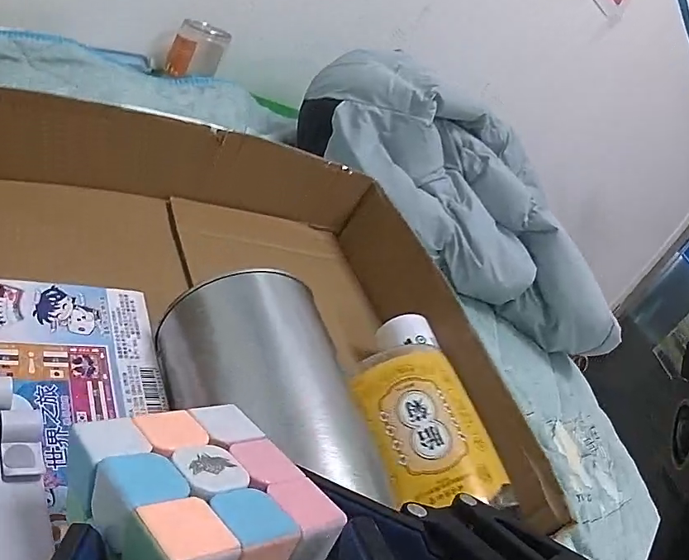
Seen from the camera, the spot at pixel (363,420) lies at a depth of 238 mm.
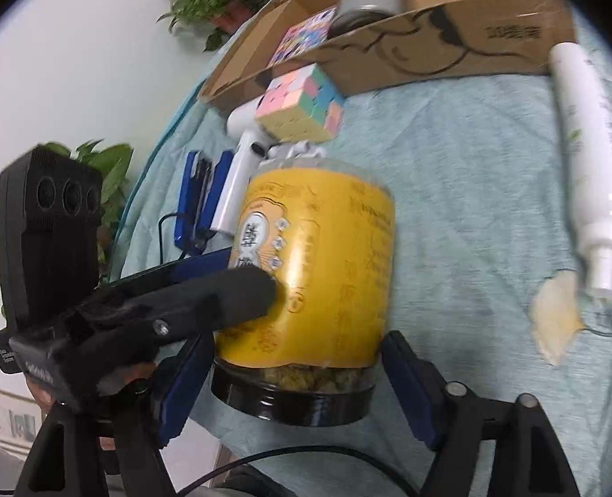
Seen from the camera, the spot at pixel (174,406) lies at a depth of 68 mm.
